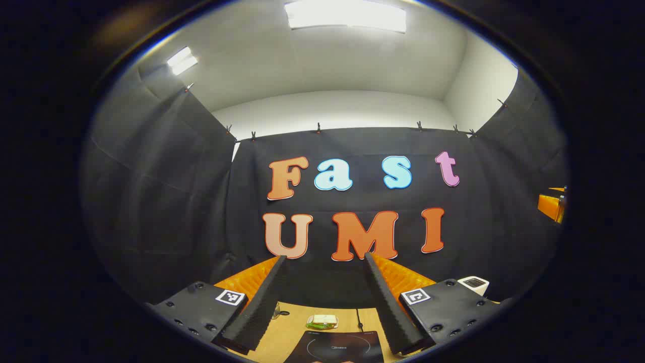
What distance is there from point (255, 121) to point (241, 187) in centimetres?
171.5

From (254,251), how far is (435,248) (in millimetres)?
1004

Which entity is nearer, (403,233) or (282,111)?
(403,233)

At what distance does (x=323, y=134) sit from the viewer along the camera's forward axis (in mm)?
1083

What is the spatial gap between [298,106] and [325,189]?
1.94 meters

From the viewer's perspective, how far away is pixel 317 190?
0.87 metres

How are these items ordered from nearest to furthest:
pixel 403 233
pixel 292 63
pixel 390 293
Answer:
1. pixel 390 293
2. pixel 403 233
3. pixel 292 63

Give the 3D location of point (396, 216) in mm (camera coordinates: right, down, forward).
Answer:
(376, 192, 727)

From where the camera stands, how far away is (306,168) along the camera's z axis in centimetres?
96.1

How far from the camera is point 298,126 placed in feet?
6.52

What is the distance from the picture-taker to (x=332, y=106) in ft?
6.90

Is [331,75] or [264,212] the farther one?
[331,75]

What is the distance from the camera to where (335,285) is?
64.6cm

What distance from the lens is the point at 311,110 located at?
2103 mm

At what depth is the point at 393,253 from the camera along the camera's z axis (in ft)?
2.13

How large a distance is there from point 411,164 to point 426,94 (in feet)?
7.99

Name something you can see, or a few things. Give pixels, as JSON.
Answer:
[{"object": "small white boxy appliance", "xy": [473, 284]}, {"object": "light wooden bench", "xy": [287, 330]}, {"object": "thin black cable", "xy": [359, 323]}]

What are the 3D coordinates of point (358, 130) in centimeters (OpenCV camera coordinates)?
(25.6, -41.8, 105.1)
